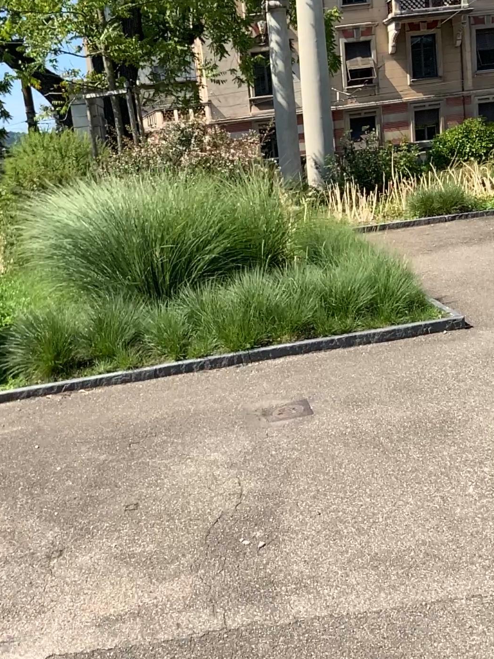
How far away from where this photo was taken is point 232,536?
9.84 feet

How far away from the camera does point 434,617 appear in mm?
2338

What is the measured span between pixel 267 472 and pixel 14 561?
1.14 meters

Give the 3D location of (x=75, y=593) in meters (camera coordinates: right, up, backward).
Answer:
(-0.61, -0.94, -2.78)

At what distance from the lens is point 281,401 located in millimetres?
4444

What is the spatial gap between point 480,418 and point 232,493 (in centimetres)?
130

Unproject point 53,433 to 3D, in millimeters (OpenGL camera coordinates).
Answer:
(-1105, -596, -4414)

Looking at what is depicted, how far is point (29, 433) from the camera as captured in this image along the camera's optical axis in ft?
14.6

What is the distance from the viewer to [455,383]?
4288 mm

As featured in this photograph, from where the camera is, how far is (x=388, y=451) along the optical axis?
355 cm

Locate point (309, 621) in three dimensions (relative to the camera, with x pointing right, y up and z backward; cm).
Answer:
(20, -91, -242)

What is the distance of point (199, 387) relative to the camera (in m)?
4.98

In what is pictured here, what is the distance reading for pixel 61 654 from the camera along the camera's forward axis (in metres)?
2.46

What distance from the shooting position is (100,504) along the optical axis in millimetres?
3436
